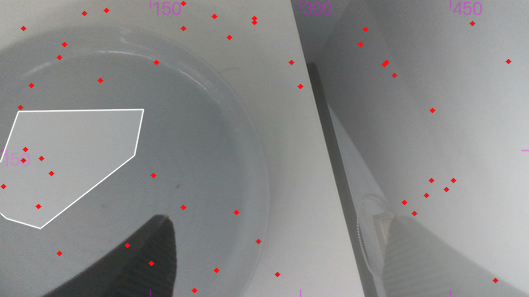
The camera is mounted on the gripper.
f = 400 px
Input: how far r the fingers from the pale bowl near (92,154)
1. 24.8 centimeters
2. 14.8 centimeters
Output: 2
